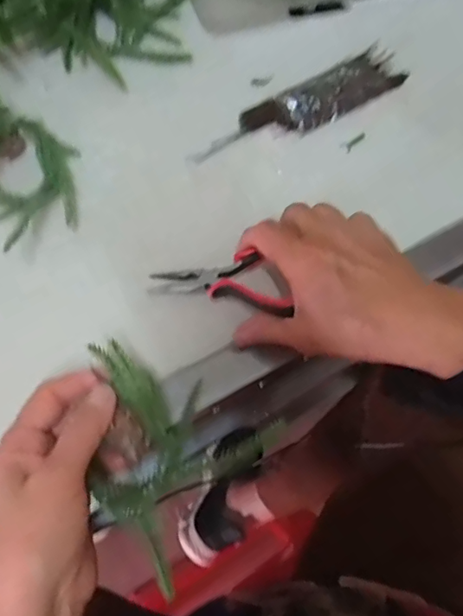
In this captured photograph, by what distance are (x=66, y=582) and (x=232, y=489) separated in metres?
0.57

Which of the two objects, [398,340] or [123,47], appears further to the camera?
[123,47]

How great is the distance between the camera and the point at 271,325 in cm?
35.8

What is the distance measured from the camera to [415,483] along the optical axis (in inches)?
21.96

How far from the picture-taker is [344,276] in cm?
32.3

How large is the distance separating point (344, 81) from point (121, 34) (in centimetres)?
19.4

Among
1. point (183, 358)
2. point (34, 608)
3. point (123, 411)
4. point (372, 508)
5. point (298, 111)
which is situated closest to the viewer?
point (34, 608)

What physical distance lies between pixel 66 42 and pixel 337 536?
550 mm

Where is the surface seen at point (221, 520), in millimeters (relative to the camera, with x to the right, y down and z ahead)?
(-14, 319, 802)

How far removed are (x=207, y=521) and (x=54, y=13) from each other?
2.226 ft

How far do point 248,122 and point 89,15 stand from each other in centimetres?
16.6

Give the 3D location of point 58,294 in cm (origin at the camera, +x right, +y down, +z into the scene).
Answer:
(-12.8, -1.0, 39.5)

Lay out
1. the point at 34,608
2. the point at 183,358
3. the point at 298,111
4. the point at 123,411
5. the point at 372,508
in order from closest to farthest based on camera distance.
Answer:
the point at 34,608, the point at 123,411, the point at 183,358, the point at 298,111, the point at 372,508

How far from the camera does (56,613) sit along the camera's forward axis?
0.25 meters

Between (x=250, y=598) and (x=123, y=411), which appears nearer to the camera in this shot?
(x=123, y=411)

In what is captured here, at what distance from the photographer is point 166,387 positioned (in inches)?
14.72

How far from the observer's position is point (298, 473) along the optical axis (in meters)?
0.74

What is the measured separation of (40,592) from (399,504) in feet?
1.38

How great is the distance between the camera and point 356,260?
32.7 centimetres

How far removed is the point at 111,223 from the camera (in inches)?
16.13

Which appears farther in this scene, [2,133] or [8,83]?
[8,83]

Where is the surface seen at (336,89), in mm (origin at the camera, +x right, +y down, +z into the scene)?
(84, -177, 448)

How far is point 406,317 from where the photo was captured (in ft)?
1.01
